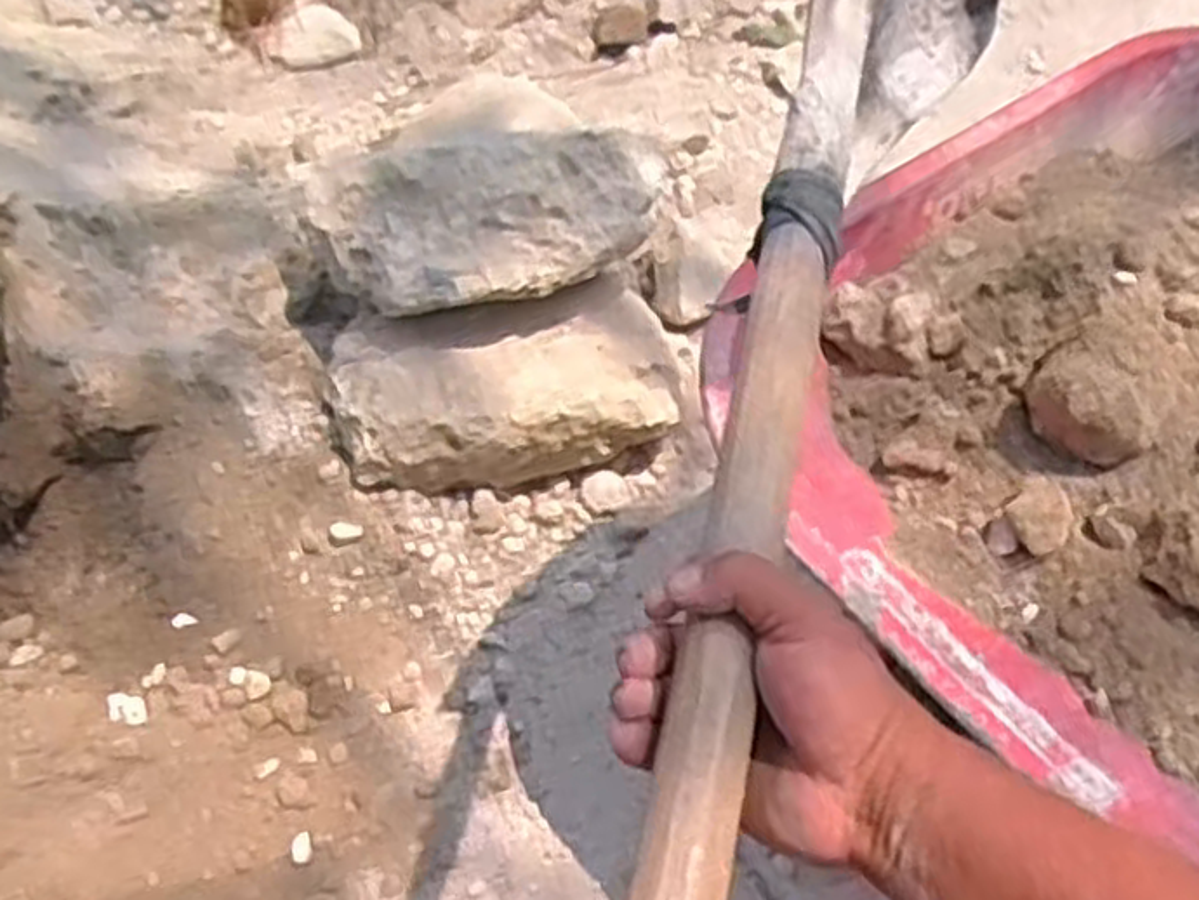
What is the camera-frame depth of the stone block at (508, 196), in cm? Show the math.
Edges: (330, 281), (662, 155)
True span across the view ≈ 39.0 cm
Apparent span = √((662 − 330)² + (281 − 155)²) = 355 px
Focal length ≈ 1180 px
Depth = focal length × true span ÷ apparent span = 1180 × 39.0 ÷ 355 = 129.6 cm
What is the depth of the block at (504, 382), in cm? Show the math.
Edges: (334, 421), (677, 360)
True span across the view ≈ 41.0 cm
Apparent span = √((677 − 334)² + (421 − 360)²) = 348 px
Depth = focal length × true span ÷ apparent span = 1180 × 41.0 ÷ 348 = 139.0 cm
